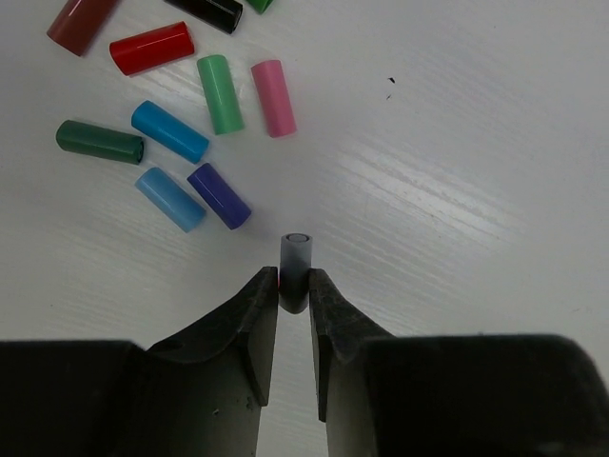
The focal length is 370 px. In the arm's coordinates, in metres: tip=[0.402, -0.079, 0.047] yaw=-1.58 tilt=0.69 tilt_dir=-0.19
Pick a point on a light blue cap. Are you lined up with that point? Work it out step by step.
Light blue cap: pixel (155, 185)
Spot straight below the gripper: (292, 274)
Offset right in the image ≈ -0.055 m
Offset up in the image ≈ 0.035 m
Image right, in the arm's axes = (cos(yaw), sin(yaw)) = (cos(-1.58), sin(-1.58)) = (-0.009, -1.000)
Image up, in the arm's axes = (-sin(yaw), cos(yaw)) = (1.000, -0.009)
Move = offset right × image right + offset up × image up = -0.055 × (-0.009, -1.000) + 0.035 × (1.000, -0.009) = (0.035, 0.055) m
Target = tip + move = (0.402, -0.079) + (0.035, 0.055) = (0.437, -0.024) m
Length of the move = √(0.035² + 0.055²) = 0.065 m
Lined up (within 0.02 m)? 0.065 ≥ 0.02, so no
